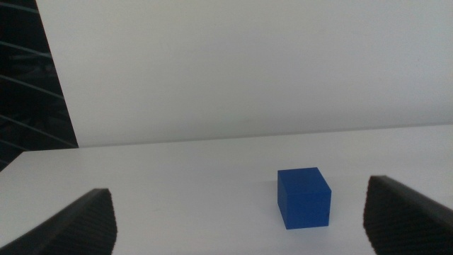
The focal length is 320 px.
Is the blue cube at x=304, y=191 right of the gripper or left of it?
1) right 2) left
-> 1
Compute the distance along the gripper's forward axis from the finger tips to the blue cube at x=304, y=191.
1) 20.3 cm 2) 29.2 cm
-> 1
